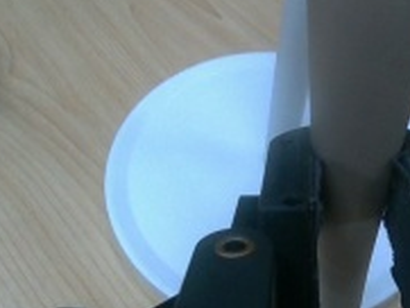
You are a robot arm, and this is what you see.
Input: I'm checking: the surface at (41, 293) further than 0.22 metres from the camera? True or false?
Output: true
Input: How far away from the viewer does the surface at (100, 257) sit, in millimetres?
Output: Roughly 291 millimetres.
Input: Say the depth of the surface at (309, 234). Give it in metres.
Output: That's 0.074 metres.
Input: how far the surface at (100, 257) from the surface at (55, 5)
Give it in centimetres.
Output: That's roughly 23.9 centimetres.
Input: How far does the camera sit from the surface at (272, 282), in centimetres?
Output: It's roughly 6.5 centimetres from the lens.
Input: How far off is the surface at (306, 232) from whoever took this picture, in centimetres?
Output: It's roughly 7.4 centimetres from the lens.
